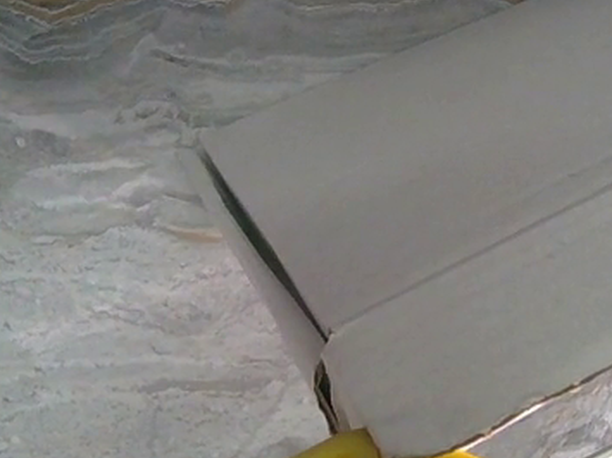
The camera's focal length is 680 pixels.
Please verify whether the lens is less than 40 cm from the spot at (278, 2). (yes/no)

yes

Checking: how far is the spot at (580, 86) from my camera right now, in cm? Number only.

15.3

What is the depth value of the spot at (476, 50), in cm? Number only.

19.9

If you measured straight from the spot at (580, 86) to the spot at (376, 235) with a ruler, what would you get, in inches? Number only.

2.7

